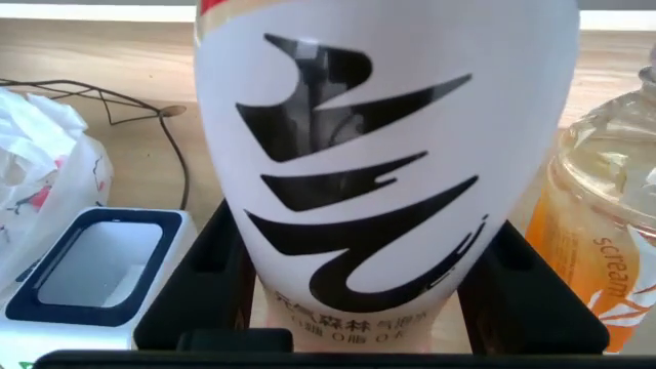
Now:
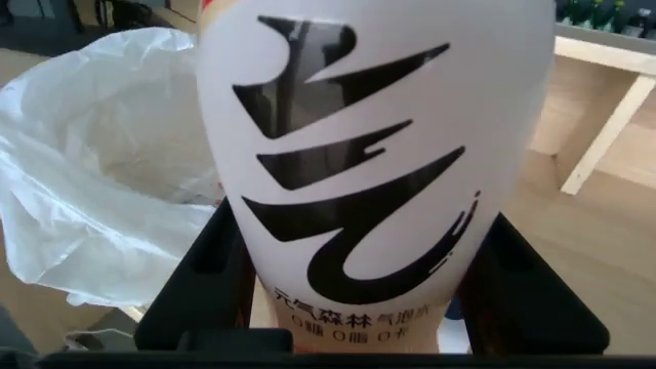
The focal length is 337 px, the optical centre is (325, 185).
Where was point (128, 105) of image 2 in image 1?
out of view
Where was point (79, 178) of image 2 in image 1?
out of view
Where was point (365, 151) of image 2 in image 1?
moved
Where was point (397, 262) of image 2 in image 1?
moved
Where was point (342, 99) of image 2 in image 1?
moved
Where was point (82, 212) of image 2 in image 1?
out of view
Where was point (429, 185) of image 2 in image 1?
moved
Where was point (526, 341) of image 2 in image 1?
on the gripper
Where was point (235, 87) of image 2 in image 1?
on the gripper
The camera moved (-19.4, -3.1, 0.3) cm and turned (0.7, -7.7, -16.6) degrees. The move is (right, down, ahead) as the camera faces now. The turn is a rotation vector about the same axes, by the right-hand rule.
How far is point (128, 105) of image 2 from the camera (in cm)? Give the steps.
In image 1: out of view, so can't triangulate
Depth by eye ~ 36.0 cm
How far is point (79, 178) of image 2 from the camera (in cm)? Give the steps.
In image 1: out of view, so can't triangulate
Depth by eye ~ 26.3 cm
